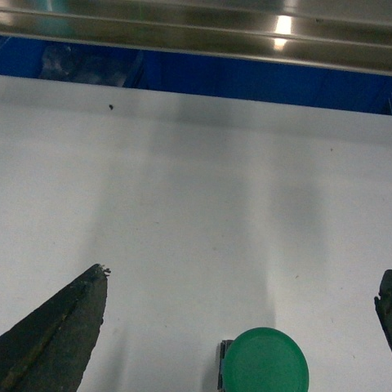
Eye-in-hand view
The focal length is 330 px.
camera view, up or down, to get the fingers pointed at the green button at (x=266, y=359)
Move down in the image.
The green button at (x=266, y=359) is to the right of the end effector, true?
yes
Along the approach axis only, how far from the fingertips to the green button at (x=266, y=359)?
Roughly 0.011 meters.
